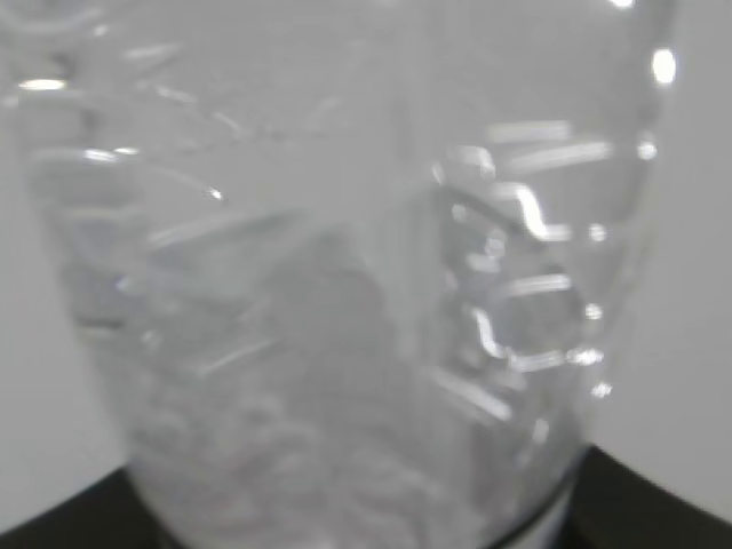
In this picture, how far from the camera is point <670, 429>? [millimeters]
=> 228
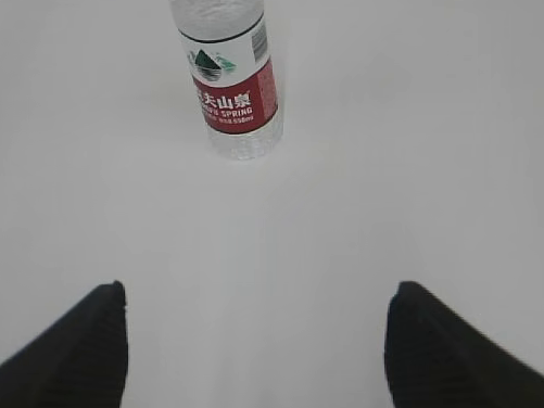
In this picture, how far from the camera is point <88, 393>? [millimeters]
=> 92
